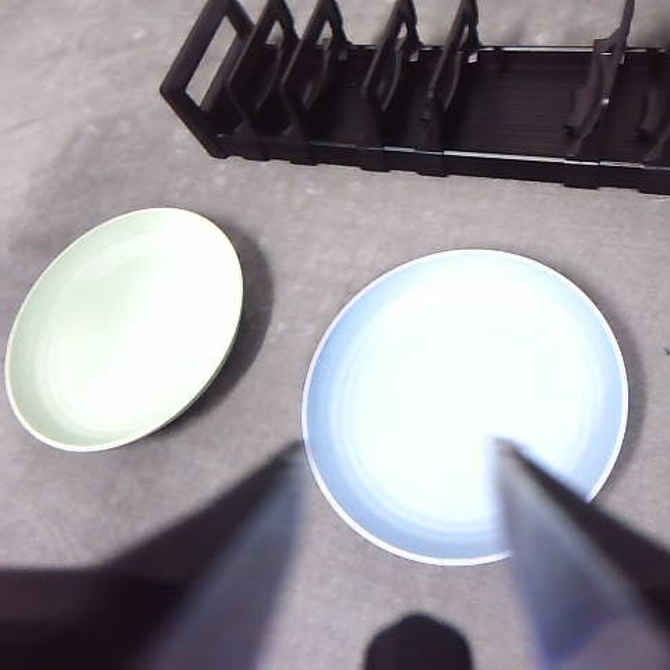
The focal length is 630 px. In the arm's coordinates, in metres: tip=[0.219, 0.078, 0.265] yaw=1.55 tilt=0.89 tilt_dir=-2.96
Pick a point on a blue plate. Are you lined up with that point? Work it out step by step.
Blue plate: pixel (465, 402)
Where the gripper would land if it went straight down: (516, 592)
Error right in the image ≈ -0.024 m
Error up in the image ≈ 0.113 m
Image right, in the arm's axes = (cos(yaw), sin(yaw)) = (cos(1.55), sin(1.55)) = (0.021, 1.000)
Image up, in the arm's axes = (-sin(yaw), cos(yaw)) = (-1.000, 0.021)
Move = error right × image right + error up × image up = -0.024 × (0.021, 1.000) + 0.113 × (-1.000, 0.021) = (-0.114, -0.022) m
Target = tip + move = (0.219, 0.078) + (-0.114, -0.022) = (0.105, 0.056) m
Distance to move = √((-0.114)² + (-0.022)²) = 0.116 m
Lined up (within 0.02 m)? 0.116 ≥ 0.02, so no
